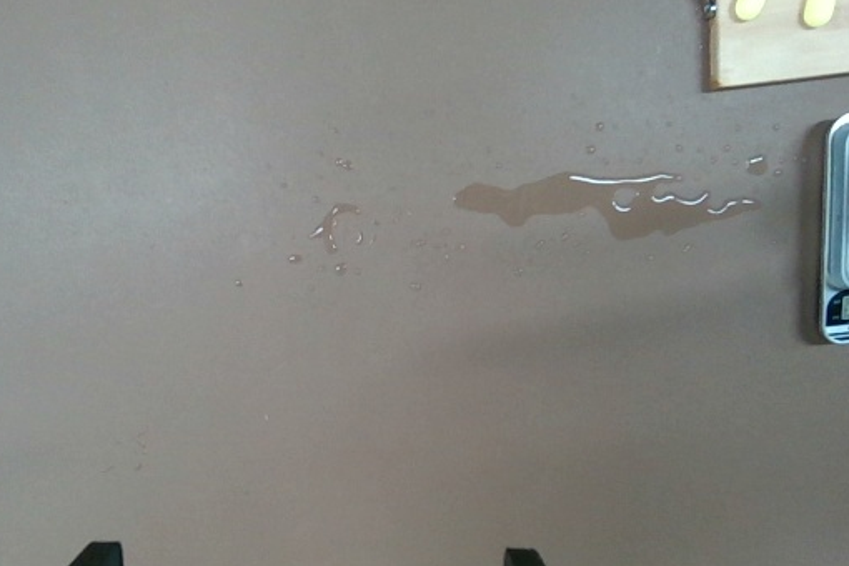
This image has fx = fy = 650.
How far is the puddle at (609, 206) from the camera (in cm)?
59.3
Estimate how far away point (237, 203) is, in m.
0.587
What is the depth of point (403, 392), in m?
0.625
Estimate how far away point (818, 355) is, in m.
0.613
